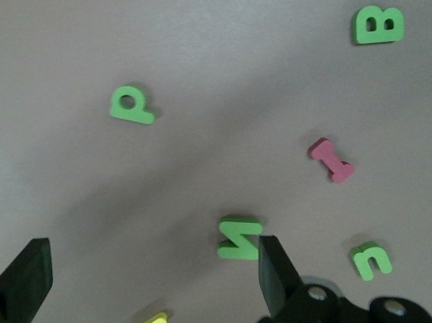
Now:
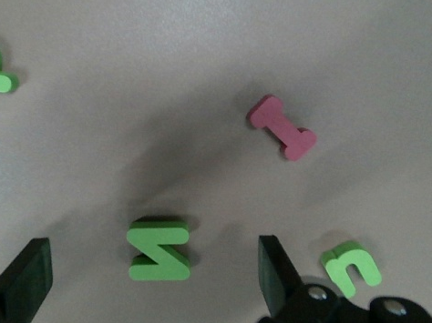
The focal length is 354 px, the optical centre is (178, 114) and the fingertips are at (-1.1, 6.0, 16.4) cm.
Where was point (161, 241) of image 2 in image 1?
[242, 231]
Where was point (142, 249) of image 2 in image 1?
[229, 236]
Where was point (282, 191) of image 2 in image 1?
[327, 203]
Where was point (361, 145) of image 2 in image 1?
[385, 175]
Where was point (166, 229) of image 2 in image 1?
[247, 223]
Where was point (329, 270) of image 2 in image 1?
[356, 260]
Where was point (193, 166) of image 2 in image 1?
[266, 182]
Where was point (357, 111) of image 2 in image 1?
[383, 153]
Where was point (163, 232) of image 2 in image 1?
[244, 225]
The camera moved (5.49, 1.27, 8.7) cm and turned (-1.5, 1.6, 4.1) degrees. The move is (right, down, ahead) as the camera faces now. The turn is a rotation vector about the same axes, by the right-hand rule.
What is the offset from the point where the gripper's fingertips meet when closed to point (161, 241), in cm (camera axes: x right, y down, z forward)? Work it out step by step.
Match in image 1: (242, 231)
Lens distortion: small
Without the rotation = (242, 231) rotated by (1.5, -1.6, -4.1) degrees = (239, 216)
Shift in x = 239 - 161 = 78 px
Pixels from centre = 239 - 178 = 61 px
Depth = (focal length * move right - pixels from centre * move ahead) / shift = (354 * 5.49 - 61 * 8.7) / 78 = (1943.46 - 530.7) / 78 = 1412.76 / 78 = 18.1 cm
Right of the camera = (x - centre x) * depth / focal length = (161 - 178) * 18.1 / 354 = -0.9 cm
Down from the camera = (y - centre y) * depth / focal length = (241 - 114) * 18.1 / 354 = 6.5 cm
Offset = (right, down, depth) - fingertips = (-0.9, 6.5, 18.1) - (-1.1, 6.0, 16.4) = (0.2, 0.5, 1.7) cm
Between the fingers? no
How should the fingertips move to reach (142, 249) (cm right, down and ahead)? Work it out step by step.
Match in image 1: (229, 236)
Lens distortion: small
Without the rotation = (229, 236) rotated by (1.5, -1.6, -4.1) degrees = (227, 222)
Shift in x = 227 - 142 = 85 px
Pixels from centre = 227 - 178 = 49 px
Depth = (focal length * move right - pixels from centre * move ahead) / shift = (354 * 5.49 - 49 * 8.7) / 85 = (1943.46 - 426.3) / 85 = 1517.16 / 85 = 17.8 cm
Right of the camera = (x - centre x) * depth / focal length = (142 - 178) * 17.8 / 354 = -1.8 cm
Down from the camera = (y - centre y) * depth / focal length = (249 - 114) * 17.8 / 354 = 6.8 cm
Offset = (right, down, depth) - fingertips = (-1.8, 6.8, 17.8) - (-1.1, 6.0, 16.4) = (-0.7, 0.8, 1.4) cm
Between the fingers? maybe
